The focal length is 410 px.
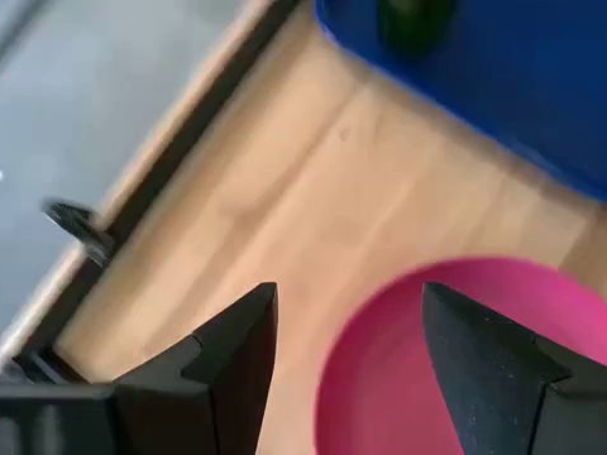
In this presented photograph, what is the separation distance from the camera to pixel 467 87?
0.36m

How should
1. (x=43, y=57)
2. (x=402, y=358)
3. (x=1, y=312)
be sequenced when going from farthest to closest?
(x=43, y=57), (x=1, y=312), (x=402, y=358)

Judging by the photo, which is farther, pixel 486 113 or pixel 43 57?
pixel 43 57

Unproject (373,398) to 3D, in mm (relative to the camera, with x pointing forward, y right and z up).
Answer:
(320, 56, -136)

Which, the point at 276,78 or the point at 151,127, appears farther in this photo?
the point at 151,127

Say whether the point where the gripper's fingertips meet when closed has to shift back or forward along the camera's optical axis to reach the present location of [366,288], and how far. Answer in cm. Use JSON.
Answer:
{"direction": "forward", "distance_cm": 23.7}

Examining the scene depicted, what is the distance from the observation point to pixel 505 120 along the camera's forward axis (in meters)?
0.35

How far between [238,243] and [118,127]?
3.974ft

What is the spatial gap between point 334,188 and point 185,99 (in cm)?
16.7

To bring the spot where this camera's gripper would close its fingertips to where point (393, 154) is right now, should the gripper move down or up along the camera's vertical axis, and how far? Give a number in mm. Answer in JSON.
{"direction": "up", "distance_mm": 84}

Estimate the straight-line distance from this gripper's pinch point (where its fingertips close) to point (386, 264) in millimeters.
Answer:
245

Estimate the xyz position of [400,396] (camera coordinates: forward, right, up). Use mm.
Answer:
(323, 78, -135)

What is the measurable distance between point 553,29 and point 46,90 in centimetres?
160.6

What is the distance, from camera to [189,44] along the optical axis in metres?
1.39

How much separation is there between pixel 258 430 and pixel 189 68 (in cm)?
145.7

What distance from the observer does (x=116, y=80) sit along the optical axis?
55.72 inches

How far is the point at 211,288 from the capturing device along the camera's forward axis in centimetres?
36.8

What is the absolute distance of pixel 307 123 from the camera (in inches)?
14.84

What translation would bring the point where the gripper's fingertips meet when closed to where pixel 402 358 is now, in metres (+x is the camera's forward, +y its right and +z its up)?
(0.218, 0.066, -0.086)

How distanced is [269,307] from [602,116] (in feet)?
1.22

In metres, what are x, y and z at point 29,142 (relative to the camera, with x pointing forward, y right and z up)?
(1.437, -0.945, 0.295)

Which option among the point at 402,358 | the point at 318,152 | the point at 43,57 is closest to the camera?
the point at 402,358

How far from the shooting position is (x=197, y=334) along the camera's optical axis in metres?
0.07

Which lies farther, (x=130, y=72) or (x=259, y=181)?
(x=130, y=72)

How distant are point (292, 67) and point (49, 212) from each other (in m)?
0.25

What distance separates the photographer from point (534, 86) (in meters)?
0.35

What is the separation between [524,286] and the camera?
297mm
